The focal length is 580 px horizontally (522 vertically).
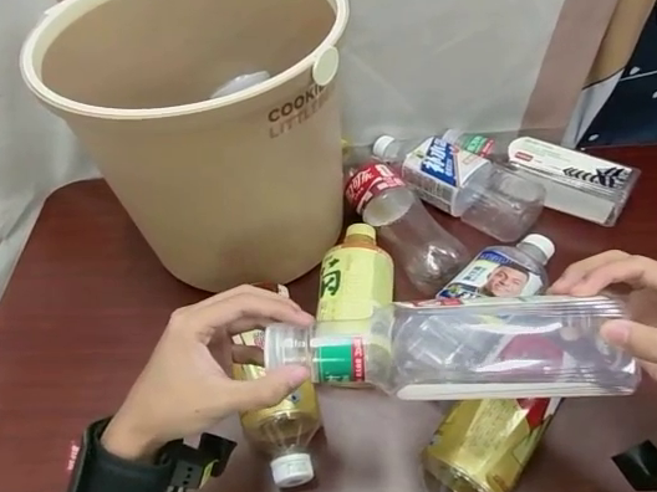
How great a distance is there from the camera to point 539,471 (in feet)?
1.570

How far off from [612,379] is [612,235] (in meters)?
0.316

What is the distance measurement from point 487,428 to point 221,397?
0.210 meters

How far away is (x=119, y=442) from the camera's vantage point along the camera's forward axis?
1.103ft

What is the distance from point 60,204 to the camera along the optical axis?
2.376ft

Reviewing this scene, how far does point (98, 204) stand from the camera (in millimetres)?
722

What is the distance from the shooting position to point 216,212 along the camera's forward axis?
47.6cm

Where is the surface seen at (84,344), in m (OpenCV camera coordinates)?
(-0.244, 0.109, 0.574)

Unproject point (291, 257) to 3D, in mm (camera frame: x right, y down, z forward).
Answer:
(-38, 11, 569)

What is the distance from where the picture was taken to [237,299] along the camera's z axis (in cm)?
34.6

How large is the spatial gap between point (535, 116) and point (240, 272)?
0.396 metres

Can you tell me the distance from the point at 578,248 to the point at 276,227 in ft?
1.054

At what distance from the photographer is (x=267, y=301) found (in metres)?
0.347

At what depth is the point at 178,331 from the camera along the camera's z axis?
0.339 meters

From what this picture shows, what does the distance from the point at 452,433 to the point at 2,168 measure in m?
0.551

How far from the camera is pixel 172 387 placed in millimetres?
331

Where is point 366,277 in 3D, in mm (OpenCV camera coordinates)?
(33, 31, 529)

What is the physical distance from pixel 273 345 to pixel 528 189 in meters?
0.366
